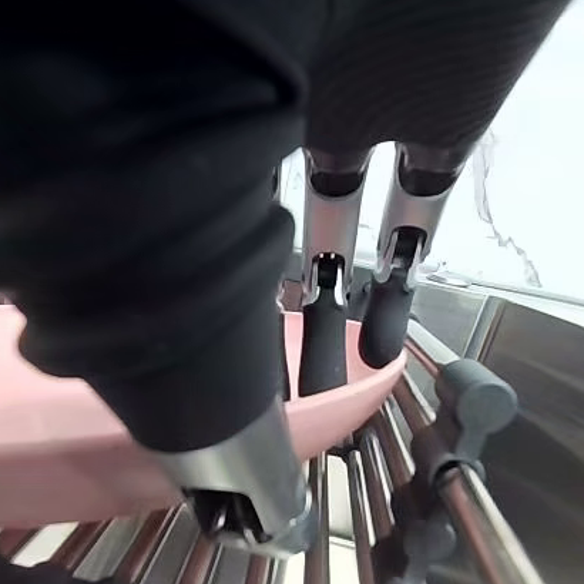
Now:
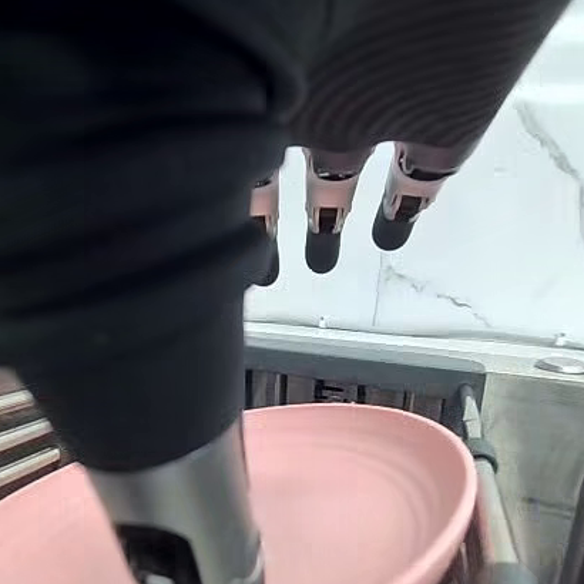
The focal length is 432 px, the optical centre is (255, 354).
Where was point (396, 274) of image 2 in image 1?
hidden
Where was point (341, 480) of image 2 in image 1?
hidden
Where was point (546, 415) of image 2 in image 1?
[434, 318]
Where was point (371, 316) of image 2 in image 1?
hidden
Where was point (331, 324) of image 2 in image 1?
hidden
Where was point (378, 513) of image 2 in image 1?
hidden
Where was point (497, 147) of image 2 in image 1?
hidden
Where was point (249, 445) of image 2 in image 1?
hidden
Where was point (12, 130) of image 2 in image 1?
on the gripper
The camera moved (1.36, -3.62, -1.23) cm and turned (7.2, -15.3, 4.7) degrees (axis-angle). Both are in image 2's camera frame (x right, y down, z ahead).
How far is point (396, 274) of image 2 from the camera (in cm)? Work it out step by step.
In image 1: hidden, so can't triangulate
Depth ≈ 39.7 cm
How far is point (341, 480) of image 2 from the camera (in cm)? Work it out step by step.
In image 1: hidden, so can't triangulate
Depth ≈ 19.5 cm
